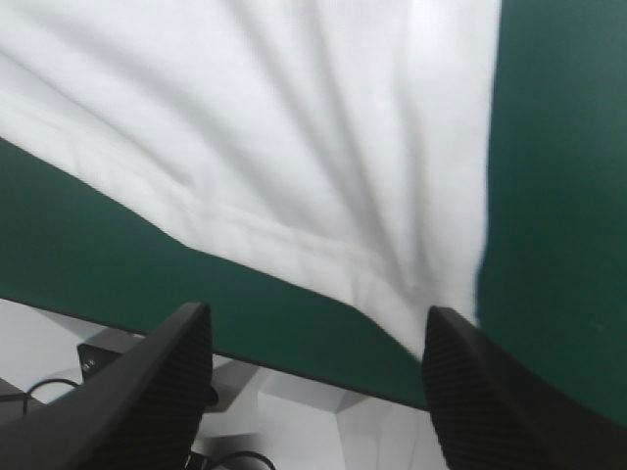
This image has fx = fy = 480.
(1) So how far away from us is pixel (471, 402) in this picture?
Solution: Pixel (471, 402) sits 9.1 cm from the camera.
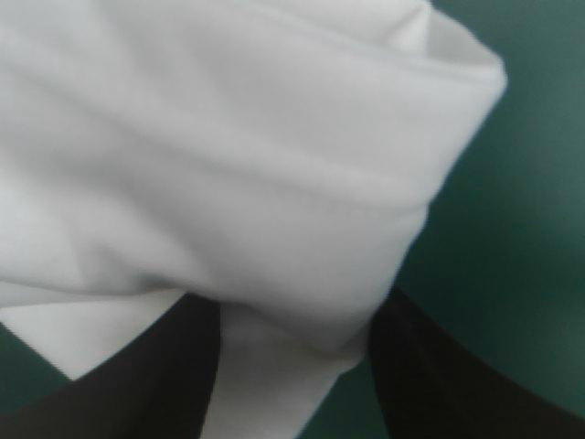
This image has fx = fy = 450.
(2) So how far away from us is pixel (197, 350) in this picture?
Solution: Pixel (197, 350) sits 9.8 cm from the camera.
